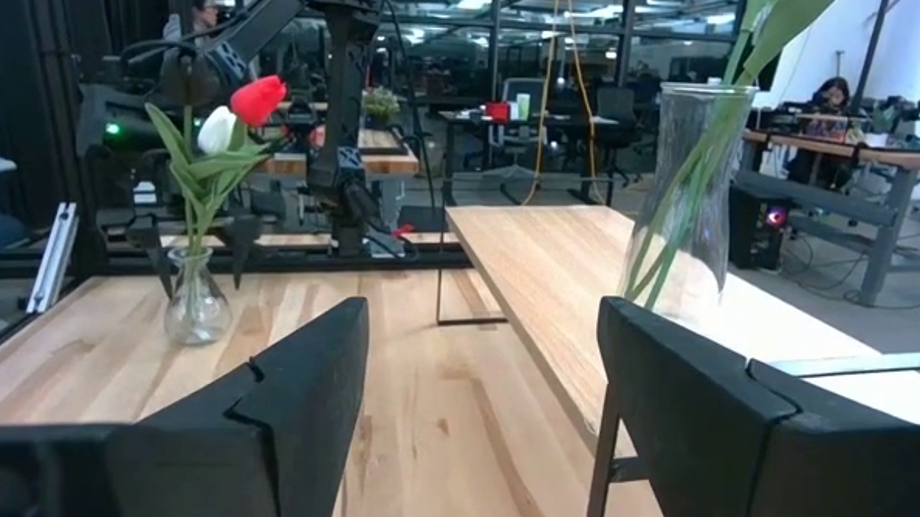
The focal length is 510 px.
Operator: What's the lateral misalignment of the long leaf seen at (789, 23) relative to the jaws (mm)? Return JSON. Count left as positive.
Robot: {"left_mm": -143}
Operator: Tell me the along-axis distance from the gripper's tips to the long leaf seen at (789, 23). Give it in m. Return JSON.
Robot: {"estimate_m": 0.148}
